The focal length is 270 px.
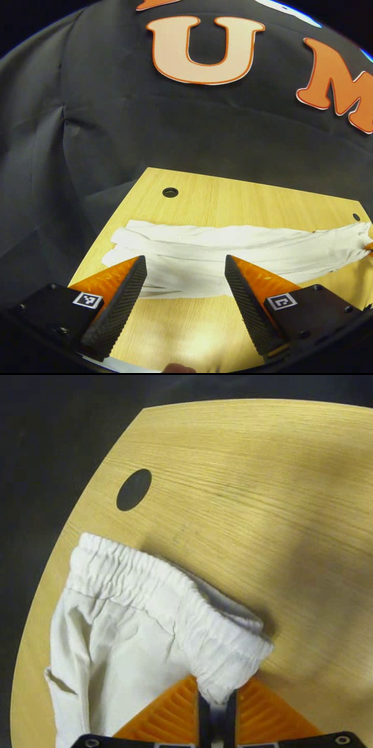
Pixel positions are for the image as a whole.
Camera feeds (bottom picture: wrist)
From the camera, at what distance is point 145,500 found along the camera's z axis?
0.240 m

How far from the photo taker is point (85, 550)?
0.182m

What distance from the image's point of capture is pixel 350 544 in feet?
0.378

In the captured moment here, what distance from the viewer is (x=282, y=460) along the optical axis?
0.160 metres

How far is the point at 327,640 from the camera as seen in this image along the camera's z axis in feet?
0.353

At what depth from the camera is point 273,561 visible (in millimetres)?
140

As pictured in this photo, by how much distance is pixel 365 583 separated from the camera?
105mm

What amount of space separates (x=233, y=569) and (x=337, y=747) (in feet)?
0.393

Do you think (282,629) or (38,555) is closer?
(282,629)

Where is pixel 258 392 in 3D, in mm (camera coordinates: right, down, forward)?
(117, -336, 361)

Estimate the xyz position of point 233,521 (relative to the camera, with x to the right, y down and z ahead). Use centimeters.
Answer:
(3.0, -3.0, 16.7)

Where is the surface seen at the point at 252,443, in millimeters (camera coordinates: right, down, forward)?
(50, -105, 184)

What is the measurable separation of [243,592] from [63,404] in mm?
355

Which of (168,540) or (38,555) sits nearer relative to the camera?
(168,540)

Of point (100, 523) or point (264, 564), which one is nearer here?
point (264, 564)

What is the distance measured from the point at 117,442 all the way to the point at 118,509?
0.577 feet

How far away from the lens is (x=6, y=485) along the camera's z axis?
0.914ft

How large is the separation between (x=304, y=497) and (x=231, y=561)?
62 millimetres

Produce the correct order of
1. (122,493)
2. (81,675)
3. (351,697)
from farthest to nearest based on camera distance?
1. (122,493)
2. (81,675)
3. (351,697)

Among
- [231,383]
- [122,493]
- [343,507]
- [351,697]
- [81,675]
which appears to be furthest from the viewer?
[231,383]

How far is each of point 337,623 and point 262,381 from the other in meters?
0.456

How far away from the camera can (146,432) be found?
30.8cm

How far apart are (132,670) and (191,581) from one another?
0.078 m
